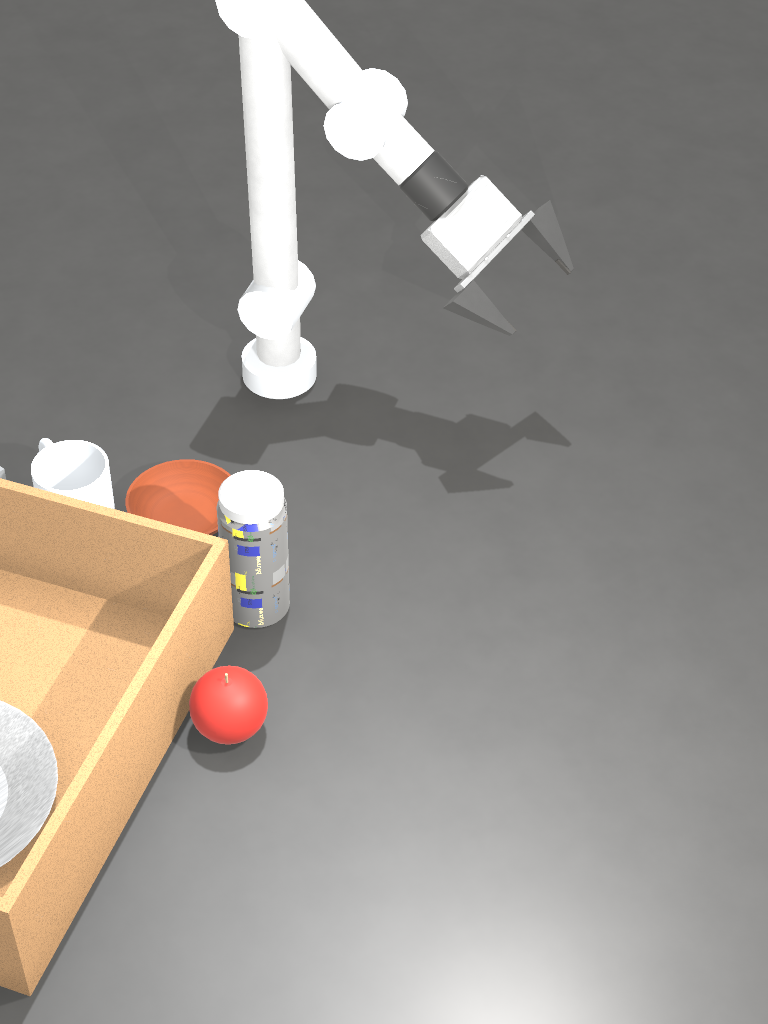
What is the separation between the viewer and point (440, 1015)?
1234mm

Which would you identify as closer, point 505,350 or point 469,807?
point 469,807

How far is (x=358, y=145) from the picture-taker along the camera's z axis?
1.528 m

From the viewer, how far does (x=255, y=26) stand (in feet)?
4.727

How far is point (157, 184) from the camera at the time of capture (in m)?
2.035

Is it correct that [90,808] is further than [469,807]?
No

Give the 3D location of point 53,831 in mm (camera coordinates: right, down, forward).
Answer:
(-248, 240, 1204)

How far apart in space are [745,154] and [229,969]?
4.377 ft

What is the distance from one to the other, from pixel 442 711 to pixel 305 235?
748 millimetres

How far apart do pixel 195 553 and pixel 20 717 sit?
0.685ft

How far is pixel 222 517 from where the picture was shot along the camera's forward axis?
1.422m

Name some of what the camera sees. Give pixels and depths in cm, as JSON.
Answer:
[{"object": "jar", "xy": [255, 546], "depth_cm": 142.6}]

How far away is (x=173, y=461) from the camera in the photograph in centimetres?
163.1

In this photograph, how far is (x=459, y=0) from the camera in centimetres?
240.1

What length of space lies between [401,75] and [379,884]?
4.270 ft

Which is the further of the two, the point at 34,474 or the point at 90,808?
the point at 34,474

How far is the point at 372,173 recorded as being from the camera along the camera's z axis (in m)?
2.064

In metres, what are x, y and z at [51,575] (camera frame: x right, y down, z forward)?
(-0.317, 0.061, 1.531)
